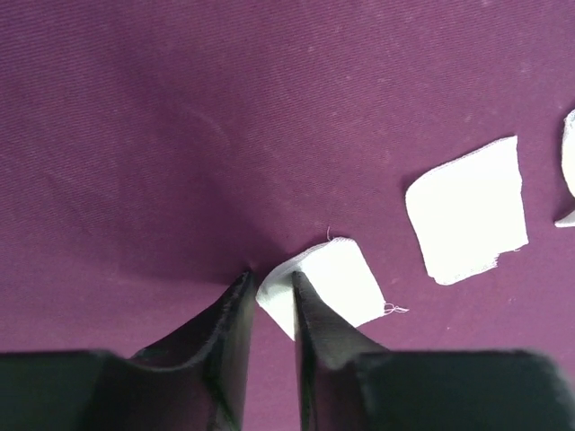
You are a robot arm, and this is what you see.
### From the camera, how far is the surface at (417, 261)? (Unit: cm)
16.5cm

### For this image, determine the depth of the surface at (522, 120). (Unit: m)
0.131m

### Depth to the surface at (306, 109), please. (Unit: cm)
10.9cm

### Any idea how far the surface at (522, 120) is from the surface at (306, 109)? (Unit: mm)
85mm

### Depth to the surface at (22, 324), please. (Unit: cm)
13.3cm

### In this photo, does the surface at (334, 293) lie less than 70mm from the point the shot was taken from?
No

